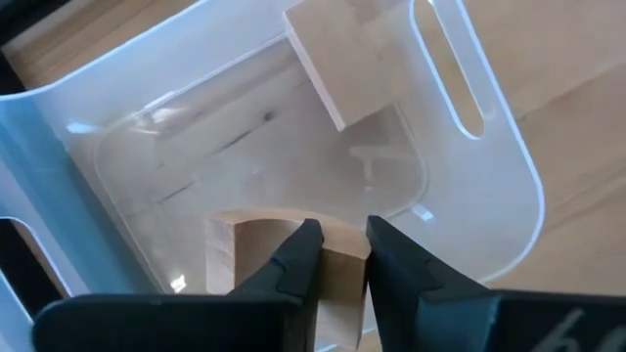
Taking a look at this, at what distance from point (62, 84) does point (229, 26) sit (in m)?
0.103

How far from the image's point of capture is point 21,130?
0.561 feet

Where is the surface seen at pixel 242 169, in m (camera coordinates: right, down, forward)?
(-0.043, -0.006, 0.188)

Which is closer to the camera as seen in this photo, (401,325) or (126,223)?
(401,325)

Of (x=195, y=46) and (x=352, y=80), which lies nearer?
(x=352, y=80)

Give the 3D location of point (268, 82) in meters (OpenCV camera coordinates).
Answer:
(-0.027, -0.055, 0.181)

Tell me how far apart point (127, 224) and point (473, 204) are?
210 millimetres

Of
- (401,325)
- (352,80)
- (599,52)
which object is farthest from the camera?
(599,52)

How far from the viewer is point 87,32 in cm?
18.1

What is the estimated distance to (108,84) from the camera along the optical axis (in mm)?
183

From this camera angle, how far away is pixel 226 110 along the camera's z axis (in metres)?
0.184

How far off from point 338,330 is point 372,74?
11.0 centimetres

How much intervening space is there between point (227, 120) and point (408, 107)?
0.343 feet

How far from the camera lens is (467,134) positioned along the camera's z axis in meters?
0.181

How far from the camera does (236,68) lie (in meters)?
0.181

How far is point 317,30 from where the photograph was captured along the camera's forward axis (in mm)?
146

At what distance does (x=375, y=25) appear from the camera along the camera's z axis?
0.176m
